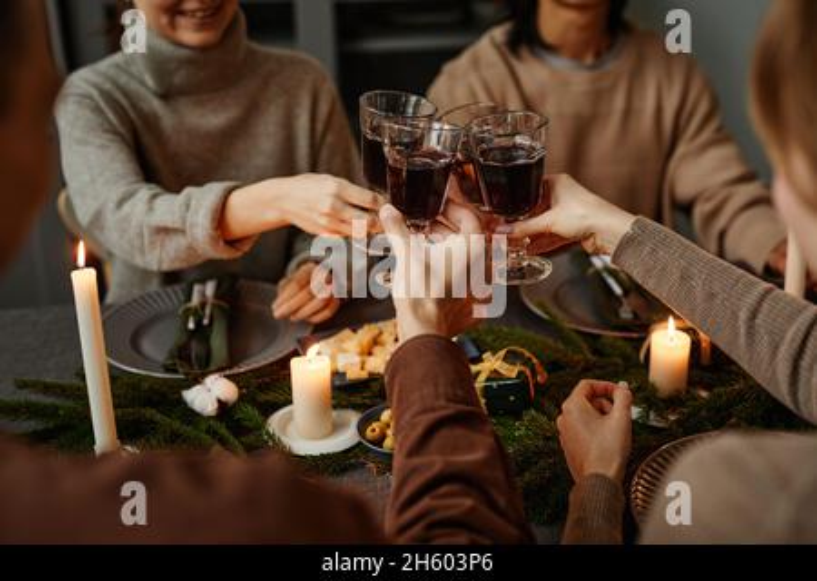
[request] Looking at this photo, would you say the white pillar candle at pixel [93, 354] is nearer to the camera than the dark plate at pixel [160, 327]? Return a boolean.
[reply] true
[request] Tell me the distance from the viewpoint to the wine glass at pixel [512, 180]. I need it in centimetres. Roughly is fine. Say it as you would aloud.
[reply] one hundred fifty-two centimetres
[request] Depth to the candle holder at pixel [314, 445], please. I need it in centimetres. Roughly is fine. Say it as you would aloud.
[reply] one hundred fifty-five centimetres
[request] Estimate the distance between the camera and point [269, 394]. I need it in centimetres. Roughly is fine. Say it as you would aloud.
[reply] one hundred sixty-three centimetres
